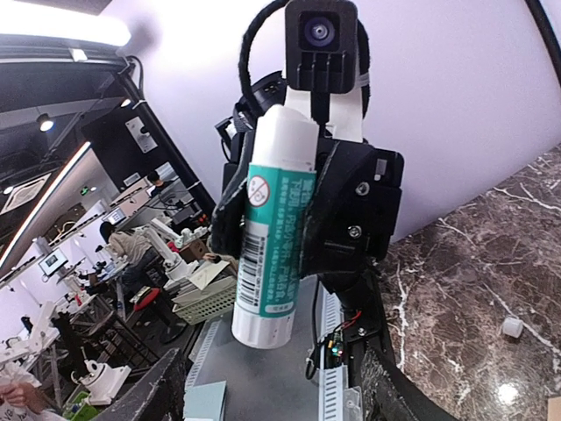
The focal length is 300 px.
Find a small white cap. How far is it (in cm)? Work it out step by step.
Position in the image: (258, 332)
Edges: (232, 324), (290, 332)
Apparent span = √((290 − 232)² + (332 − 324)²) = 59 px
True span ≈ 2.2 cm
Depth = focal length × true span / apparent span = 300 × 2.2 / 59 = 11.2 cm
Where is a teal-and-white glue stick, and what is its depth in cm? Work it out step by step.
Position in the image: (281, 177)
Edges: (246, 223), (302, 232)
Apparent span = √((302 − 246)² + (232 − 223)²) = 57 px
True span ≈ 1.9 cm
Depth = focal length × true span / apparent span = 300 × 1.9 / 57 = 10.0 cm
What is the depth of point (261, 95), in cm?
23.1
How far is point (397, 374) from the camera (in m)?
0.071
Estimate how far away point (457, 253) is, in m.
0.500
